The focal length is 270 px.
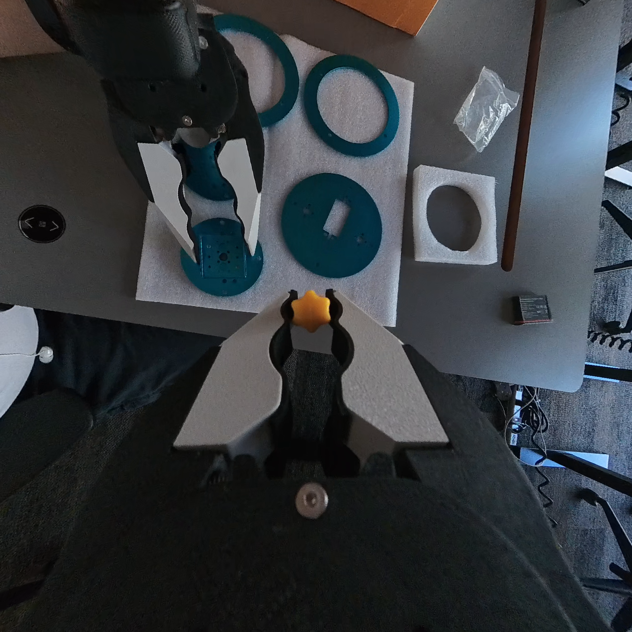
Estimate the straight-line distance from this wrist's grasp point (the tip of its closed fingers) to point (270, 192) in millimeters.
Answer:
191

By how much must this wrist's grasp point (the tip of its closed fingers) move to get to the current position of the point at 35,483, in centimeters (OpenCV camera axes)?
(-83.9, 51.4, 64.2)

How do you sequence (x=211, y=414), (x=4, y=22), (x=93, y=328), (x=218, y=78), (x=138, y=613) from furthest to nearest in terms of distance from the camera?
(x=93, y=328)
(x=4, y=22)
(x=218, y=78)
(x=211, y=414)
(x=138, y=613)

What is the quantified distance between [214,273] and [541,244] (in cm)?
45.4

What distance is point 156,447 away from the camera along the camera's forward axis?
6.3 cm

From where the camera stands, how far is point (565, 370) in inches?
15.46

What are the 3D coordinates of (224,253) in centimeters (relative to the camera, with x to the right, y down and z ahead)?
(-9.3, -6.4, 27.1)

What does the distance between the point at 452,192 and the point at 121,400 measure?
54.9 centimetres

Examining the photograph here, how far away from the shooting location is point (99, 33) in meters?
0.093

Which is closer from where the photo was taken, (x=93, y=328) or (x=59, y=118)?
(x=59, y=118)

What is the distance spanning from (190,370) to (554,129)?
1.932 ft

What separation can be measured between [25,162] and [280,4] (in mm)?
315

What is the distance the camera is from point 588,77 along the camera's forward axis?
418 mm

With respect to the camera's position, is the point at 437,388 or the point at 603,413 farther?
the point at 603,413

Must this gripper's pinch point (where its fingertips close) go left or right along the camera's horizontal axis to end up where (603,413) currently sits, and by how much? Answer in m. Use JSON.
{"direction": "right", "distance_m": 1.471}

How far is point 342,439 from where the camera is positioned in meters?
0.076

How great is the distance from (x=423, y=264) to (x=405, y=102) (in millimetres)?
205

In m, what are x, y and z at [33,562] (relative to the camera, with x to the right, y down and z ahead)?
(-0.839, 0.731, 0.788)

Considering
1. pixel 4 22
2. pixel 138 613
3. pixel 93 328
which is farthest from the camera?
pixel 93 328

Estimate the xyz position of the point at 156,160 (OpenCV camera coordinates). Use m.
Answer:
(-0.116, -0.113, 0.192)

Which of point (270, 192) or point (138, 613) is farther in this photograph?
point (270, 192)

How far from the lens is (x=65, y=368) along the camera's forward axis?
1.133 ft

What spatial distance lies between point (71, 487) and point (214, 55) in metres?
1.178

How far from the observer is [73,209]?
9.79 inches

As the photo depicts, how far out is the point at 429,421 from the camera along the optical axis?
0.226ft

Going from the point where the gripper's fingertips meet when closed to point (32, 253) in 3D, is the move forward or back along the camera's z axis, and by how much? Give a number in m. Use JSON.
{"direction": "forward", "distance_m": 0.087}

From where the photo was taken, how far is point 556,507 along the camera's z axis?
1.272m
